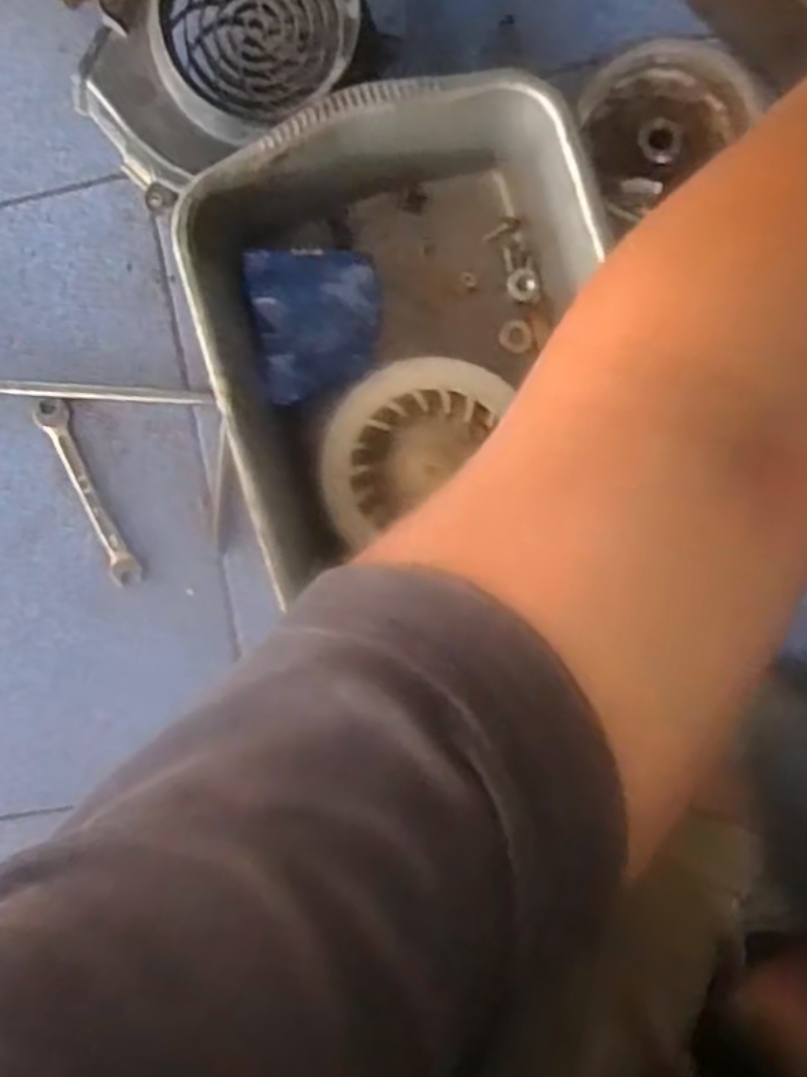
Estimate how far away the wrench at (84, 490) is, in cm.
62.1
